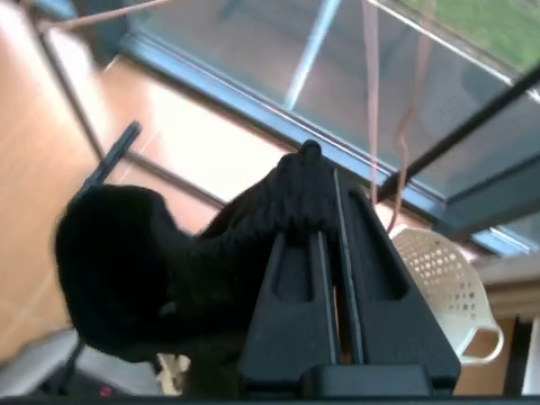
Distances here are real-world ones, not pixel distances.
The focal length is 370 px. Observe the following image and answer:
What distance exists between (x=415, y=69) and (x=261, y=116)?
62.2 cm

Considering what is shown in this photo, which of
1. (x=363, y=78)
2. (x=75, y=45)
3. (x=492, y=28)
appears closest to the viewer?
(x=492, y=28)

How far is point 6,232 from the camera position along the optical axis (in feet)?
3.910

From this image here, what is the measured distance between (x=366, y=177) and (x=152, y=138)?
0.834 m

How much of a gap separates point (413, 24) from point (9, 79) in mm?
1390

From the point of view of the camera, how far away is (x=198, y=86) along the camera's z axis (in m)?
1.426

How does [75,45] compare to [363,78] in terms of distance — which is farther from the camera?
[75,45]

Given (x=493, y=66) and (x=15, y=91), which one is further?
(x=15, y=91)

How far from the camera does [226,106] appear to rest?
144.8 centimetres

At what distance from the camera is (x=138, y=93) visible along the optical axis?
4.722 feet

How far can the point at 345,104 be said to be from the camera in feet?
4.138

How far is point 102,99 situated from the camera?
1.406 meters

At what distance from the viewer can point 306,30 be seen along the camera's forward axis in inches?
42.28

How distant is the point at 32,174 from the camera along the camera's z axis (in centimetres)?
126.7

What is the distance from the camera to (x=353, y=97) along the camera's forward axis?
1217 millimetres

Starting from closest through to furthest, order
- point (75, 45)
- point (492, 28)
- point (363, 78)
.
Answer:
point (492, 28) → point (363, 78) → point (75, 45)

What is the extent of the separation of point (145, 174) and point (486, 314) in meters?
1.236

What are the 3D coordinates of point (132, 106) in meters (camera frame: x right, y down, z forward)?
(-0.522, -0.368, 1.418)

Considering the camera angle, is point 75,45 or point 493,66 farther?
point 75,45

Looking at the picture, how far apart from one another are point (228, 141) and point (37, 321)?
862 millimetres

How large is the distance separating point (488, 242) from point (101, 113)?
1.607m

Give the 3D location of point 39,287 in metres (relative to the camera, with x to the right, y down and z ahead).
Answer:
(-0.705, 0.262, 1.157)

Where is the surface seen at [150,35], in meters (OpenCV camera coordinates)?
(-0.464, -0.653, 1.441)
